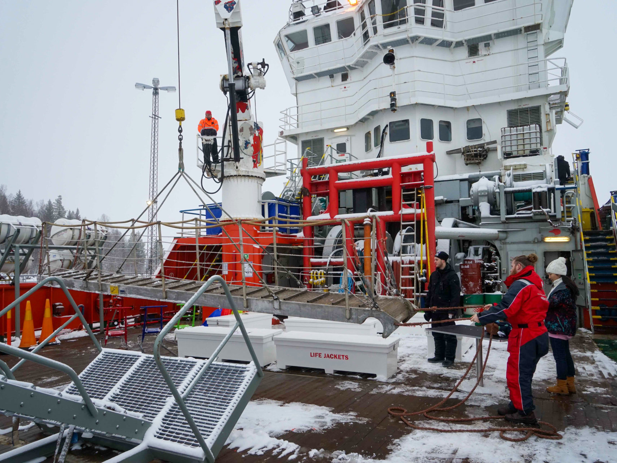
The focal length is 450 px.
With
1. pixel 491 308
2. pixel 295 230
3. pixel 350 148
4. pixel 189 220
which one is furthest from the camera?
pixel 350 148

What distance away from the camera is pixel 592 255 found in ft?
37.9

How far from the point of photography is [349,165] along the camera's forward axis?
39.4 feet

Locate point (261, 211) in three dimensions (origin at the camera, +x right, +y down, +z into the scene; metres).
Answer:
(-1.39, -0.61, 13.20)

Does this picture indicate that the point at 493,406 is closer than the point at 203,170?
Yes

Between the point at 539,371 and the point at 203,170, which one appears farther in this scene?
the point at 203,170

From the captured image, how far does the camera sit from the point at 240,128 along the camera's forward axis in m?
11.8

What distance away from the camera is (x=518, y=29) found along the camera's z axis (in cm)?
1528

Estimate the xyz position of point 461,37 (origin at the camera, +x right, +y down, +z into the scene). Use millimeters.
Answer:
(5351, -6824, 15780)

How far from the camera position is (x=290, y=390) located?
6.03 meters

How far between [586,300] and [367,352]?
7066mm

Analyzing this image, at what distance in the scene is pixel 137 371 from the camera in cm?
464

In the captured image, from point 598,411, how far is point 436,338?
2.64 meters

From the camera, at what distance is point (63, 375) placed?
6.89m

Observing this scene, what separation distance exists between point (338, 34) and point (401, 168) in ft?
28.6

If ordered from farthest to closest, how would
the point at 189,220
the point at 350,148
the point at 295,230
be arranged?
1. the point at 350,148
2. the point at 295,230
3. the point at 189,220

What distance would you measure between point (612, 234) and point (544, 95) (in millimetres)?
5240

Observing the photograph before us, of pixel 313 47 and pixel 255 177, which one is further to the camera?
pixel 313 47

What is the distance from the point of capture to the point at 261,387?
6157mm

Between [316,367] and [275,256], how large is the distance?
6.86 ft

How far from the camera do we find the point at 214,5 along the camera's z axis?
34.2 ft

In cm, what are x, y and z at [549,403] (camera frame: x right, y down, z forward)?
(286, 204, 537)

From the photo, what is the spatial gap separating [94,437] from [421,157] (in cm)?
917
